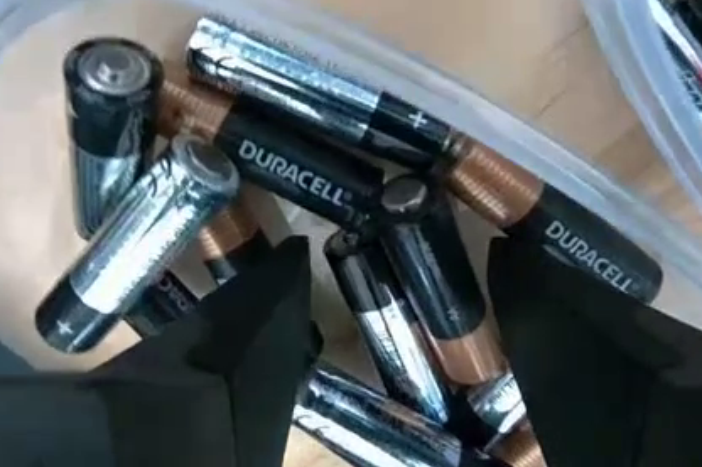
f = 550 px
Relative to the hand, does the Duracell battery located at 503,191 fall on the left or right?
right
